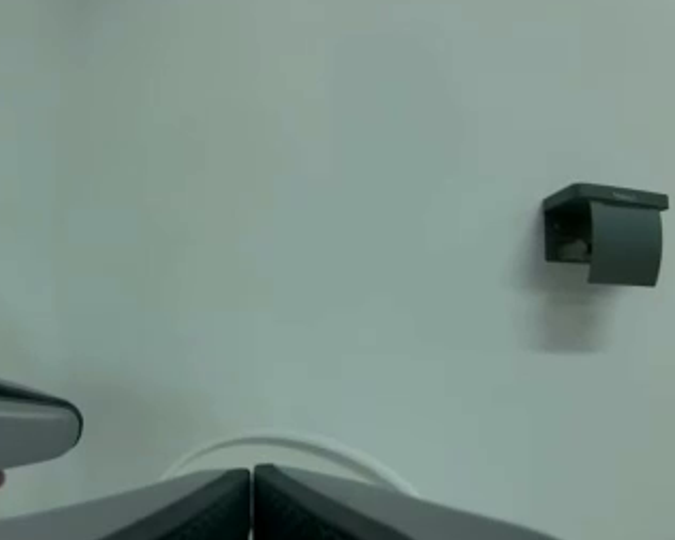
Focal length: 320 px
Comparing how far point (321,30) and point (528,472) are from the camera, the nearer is point (528,472).
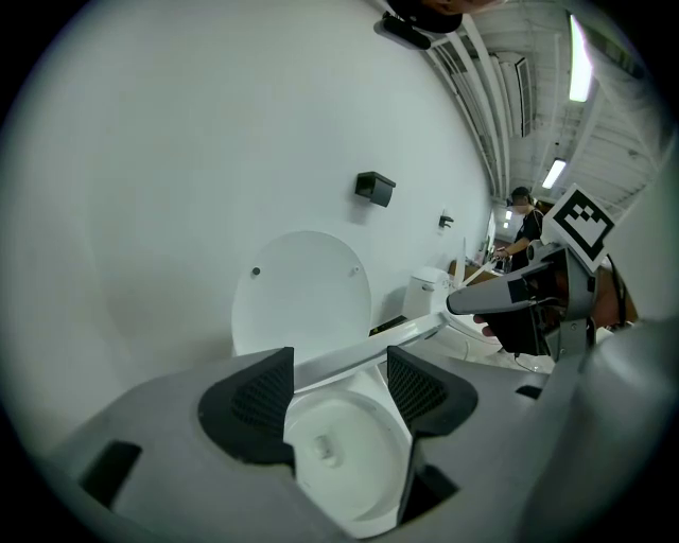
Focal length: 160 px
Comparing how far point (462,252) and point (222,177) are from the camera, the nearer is point (222,177).
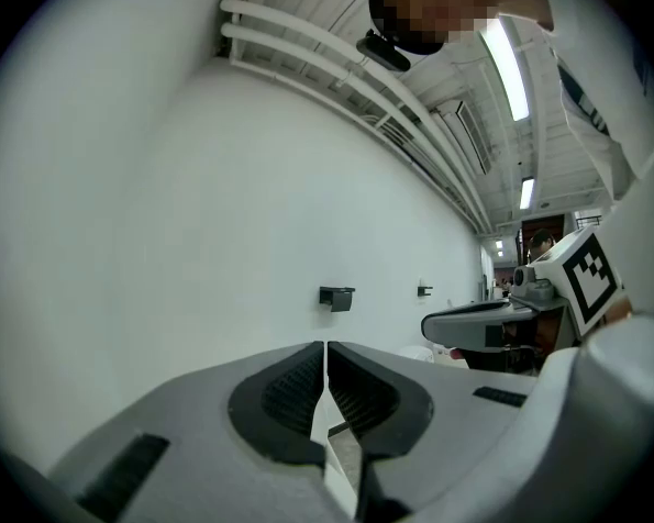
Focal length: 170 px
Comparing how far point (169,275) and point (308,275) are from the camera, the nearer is point (169,275).
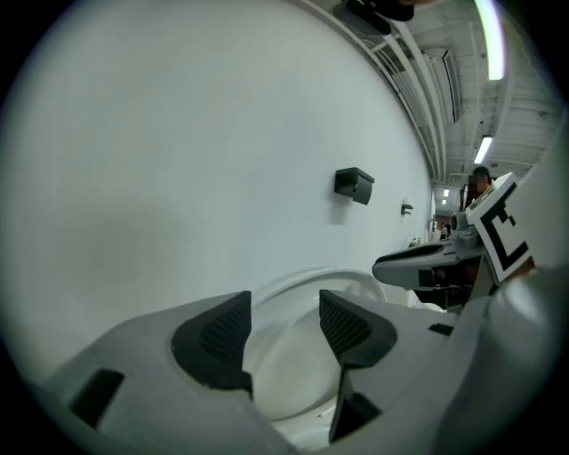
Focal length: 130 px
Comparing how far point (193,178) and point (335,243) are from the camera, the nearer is point (193,178).
